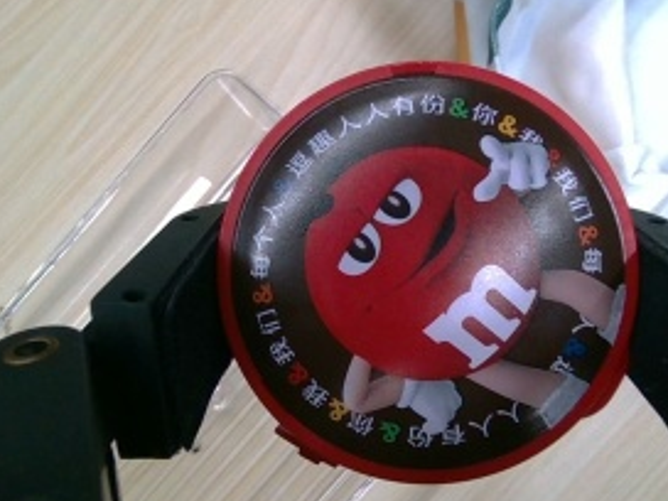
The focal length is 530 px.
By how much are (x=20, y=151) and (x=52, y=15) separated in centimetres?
8.3

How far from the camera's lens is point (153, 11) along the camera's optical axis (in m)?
0.315

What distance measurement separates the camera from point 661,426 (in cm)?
24.6

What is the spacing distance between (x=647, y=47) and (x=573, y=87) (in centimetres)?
5.7

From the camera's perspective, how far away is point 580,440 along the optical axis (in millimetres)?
253

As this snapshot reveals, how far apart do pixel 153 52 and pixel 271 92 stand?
75 mm

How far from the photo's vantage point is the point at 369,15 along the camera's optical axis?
0.950 feet

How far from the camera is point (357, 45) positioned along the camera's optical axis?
11.40 inches

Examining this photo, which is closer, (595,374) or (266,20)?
(595,374)

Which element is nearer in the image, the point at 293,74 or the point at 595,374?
the point at 595,374

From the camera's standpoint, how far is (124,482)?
0.291m

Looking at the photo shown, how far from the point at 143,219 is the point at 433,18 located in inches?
7.63

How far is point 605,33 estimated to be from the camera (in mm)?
234

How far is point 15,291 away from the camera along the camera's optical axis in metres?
0.317

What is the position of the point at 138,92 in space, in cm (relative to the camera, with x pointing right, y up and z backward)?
(-11.0, 9.0, -31.2)

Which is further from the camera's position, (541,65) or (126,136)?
(126,136)

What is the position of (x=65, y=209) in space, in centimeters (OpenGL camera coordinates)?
(-15.1, 2.3, -31.5)

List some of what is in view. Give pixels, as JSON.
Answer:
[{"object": "round red tin", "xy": [428, 268]}]
